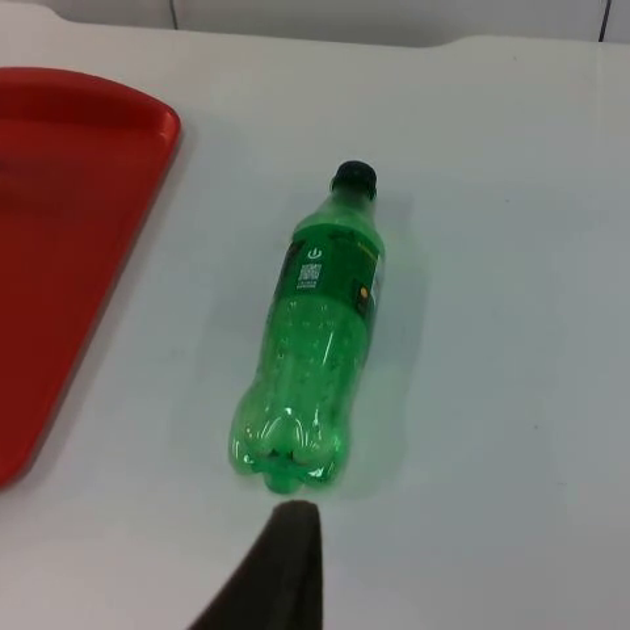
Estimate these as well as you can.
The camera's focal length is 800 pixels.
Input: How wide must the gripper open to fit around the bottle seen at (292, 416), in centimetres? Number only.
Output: 5.9
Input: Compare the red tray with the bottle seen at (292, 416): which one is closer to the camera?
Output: bottle
